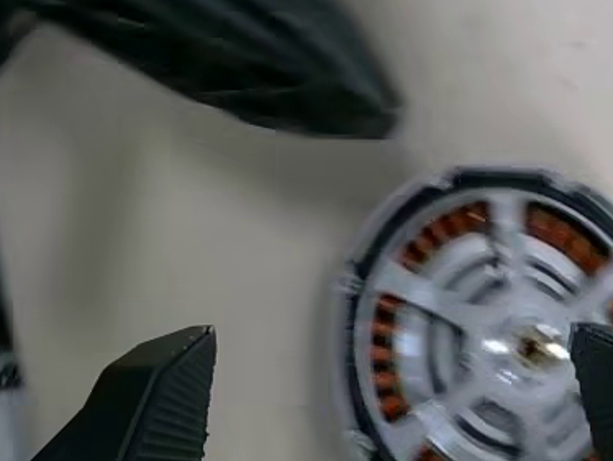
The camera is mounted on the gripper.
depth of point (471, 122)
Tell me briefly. The camera depth at point (471, 122) is 183 millimetres.
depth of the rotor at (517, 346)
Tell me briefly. The camera depth at the rotor at (517, 346) is 142 millimetres.
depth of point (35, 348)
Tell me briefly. The camera depth at point (35, 348) is 153 millimetres.
